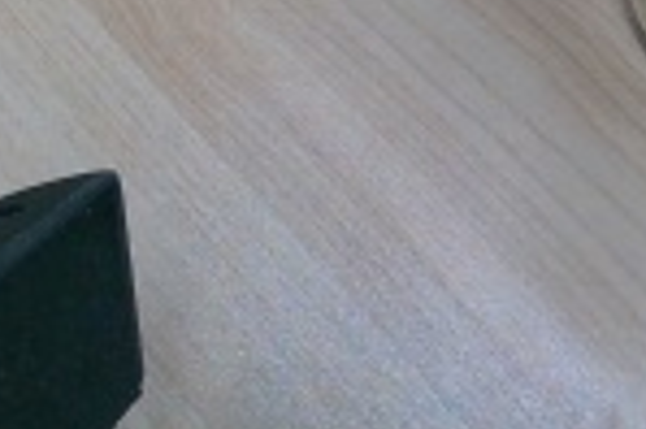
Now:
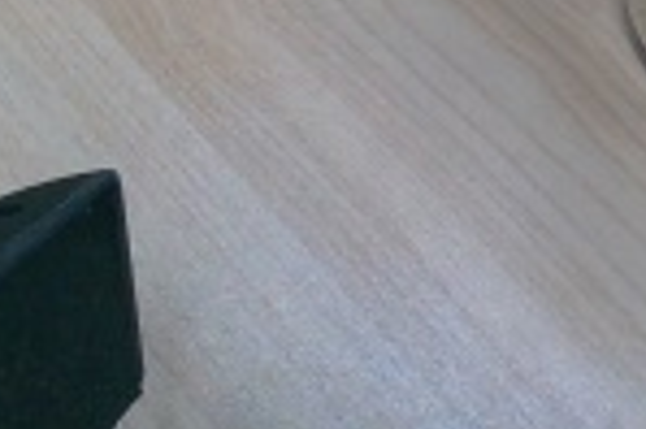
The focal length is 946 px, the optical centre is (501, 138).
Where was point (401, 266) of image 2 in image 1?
[397, 259]
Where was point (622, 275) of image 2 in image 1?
[622, 264]
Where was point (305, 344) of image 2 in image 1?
[300, 340]
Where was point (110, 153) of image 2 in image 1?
[102, 150]
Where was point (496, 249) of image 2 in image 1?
[494, 240]
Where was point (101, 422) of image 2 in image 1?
on the gripper
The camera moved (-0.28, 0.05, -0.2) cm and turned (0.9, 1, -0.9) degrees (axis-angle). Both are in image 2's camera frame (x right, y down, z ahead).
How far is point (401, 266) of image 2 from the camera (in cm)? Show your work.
In image 1: (397, 259)
Lens distortion: small
Without the rotation = (397, 259) rotated by (-0.9, -1, 0.9) degrees = (378, 273)
Shift in x = 378 - 401 = -23 px
Pixels from centre = 378 - 501 = -123 px
Depth = (focal length * move right - pixels from centre * move ahead) / shift = (946 * (-0.28) - (-123) * (-0.2)) / (-23) = (-264.88 - 24.6) / (-23) = -289.48 / (-23) = 12.6 cm
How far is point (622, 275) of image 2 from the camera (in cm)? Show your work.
In image 1: (622, 264)
Lens distortion: small
Without the rotation = (622, 264) rotated by (-0.9, -1, 0.9) degrees = (603, 281)
Shift in x = 603 - 622 = -19 px
Pixels from centre = 603 - 501 = 102 px
Depth = (focal length * move right - pixels from centre * move ahead) / shift = (946 * (-0.28) - 102 * (-0.2)) / (-19) = (-264.88 - (-20.4)) / (-19) = -244.48 / (-19) = 12.9 cm
